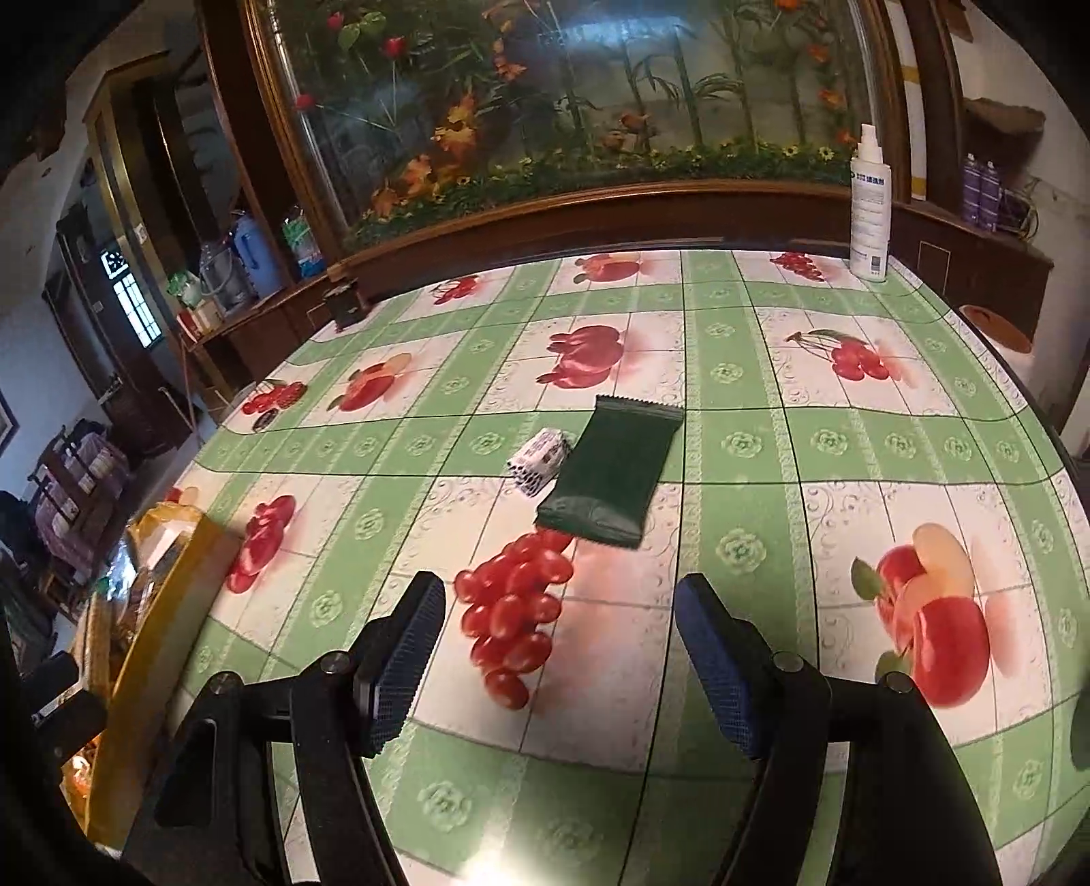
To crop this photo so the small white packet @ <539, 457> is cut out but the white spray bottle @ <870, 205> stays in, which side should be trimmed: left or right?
left

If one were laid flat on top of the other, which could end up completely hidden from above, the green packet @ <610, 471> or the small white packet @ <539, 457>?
the small white packet

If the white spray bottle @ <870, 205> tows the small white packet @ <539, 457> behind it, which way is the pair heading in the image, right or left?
right

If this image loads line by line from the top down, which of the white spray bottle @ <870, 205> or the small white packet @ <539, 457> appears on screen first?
the white spray bottle

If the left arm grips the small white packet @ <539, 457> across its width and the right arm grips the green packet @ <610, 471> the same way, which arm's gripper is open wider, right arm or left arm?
right arm

